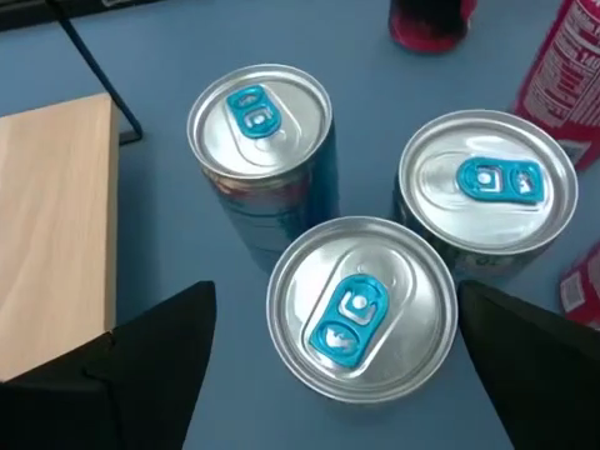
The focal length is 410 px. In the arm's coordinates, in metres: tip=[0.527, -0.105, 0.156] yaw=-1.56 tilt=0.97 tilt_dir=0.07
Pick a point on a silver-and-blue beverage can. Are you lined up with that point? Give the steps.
Silver-and-blue beverage can: pixel (260, 123)
Going straight down, the gripper lands at: (336, 301)
Error right in the image ≈ -0.022 m
Error up in the image ≈ 0.064 m
Image right, in the arm's axes = (cos(yaw), sin(yaw)) = (cos(-1.56), sin(-1.56)) = (0.011, -1.000)
Image up, in the arm's axes = (-sin(yaw), cos(yaw)) = (1.000, 0.011)
Move = error right * image right + error up * image up = -0.022 * (0.011, -1.000) + 0.064 * (1.000, 0.011) = (0.064, 0.023) m
Goal = tip + move = (0.527, -0.105) + (0.064, 0.023) = (0.591, -0.082) m
Length of the move = sqrt(0.064^2 + 0.023^2) = 0.068 m
Lined up (within 0.02 m)? 0.068 >= 0.02, so no
